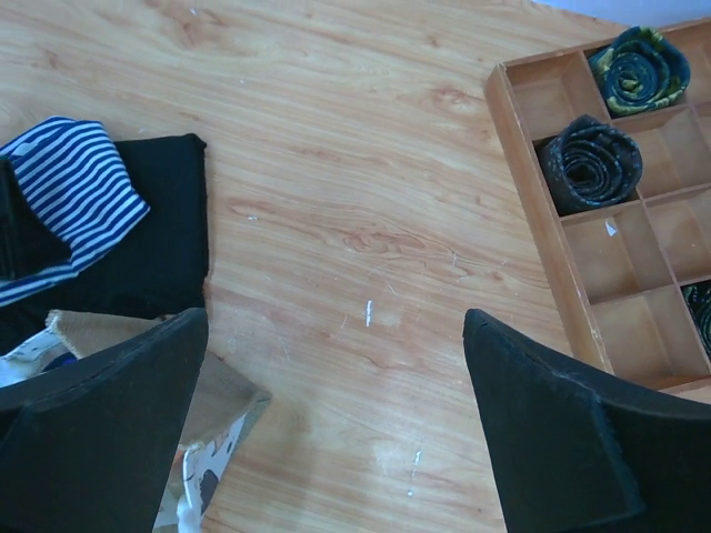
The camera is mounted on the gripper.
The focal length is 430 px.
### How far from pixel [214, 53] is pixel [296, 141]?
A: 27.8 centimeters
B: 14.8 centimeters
B

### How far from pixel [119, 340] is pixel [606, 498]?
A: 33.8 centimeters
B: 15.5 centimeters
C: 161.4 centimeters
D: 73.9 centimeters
A

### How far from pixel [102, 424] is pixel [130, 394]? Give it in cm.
1.2 centimeters

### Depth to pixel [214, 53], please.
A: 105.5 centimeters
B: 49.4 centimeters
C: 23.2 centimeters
B

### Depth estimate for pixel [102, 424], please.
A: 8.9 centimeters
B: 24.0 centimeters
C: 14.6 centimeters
A

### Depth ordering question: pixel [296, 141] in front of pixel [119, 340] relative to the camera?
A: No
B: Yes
A

